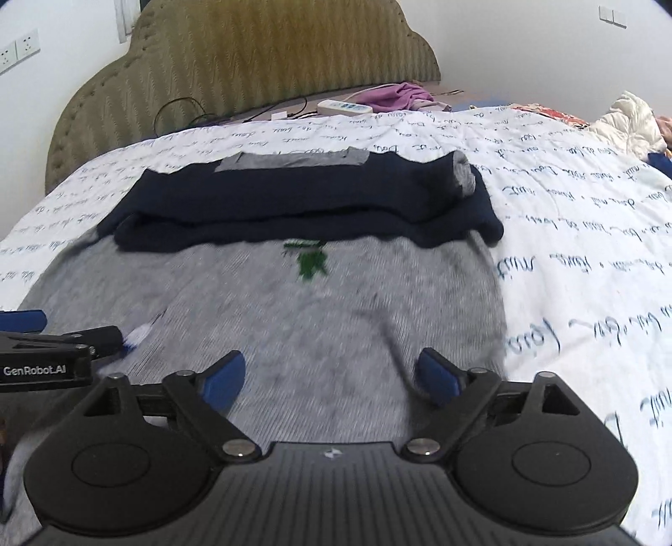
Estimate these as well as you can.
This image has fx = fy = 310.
Which is closest to the camera between the spot at pixel x=523, y=207 and the spot at pixel x=270, y=478?
a. the spot at pixel x=270, y=478
b. the spot at pixel x=523, y=207
a
For this image, is the spot at pixel x=291, y=122 less than 0.8 metres away from the camera?
a. Yes
b. No
a
I want the one farther from the camera, the spot at pixel x=294, y=514 or the spot at pixel x=421, y=287.
a. the spot at pixel x=294, y=514
b. the spot at pixel x=421, y=287
b
I need to know which of the spot at pixel x=250, y=228 and the spot at pixel x=461, y=371 is farther from the camera.
a. the spot at pixel x=461, y=371
b. the spot at pixel x=250, y=228
b
dist the spot at pixel x=461, y=371 to the spot at pixel x=270, y=478?
a. 0.03 metres
b. 0.08 metres
c. 0.05 metres
b
